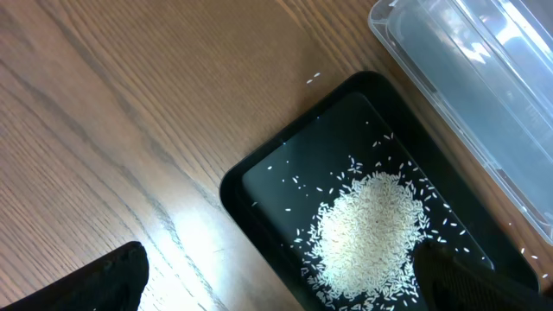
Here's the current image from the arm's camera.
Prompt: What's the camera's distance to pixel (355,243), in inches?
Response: ~11.2 in

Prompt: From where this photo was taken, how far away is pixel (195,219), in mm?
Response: ~283 mm

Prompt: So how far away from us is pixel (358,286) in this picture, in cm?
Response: ~28.5 cm

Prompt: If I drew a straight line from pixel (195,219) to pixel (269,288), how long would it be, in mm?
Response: ~102 mm

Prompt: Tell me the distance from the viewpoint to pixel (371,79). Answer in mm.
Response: ~282 mm

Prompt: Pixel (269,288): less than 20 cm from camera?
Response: nope

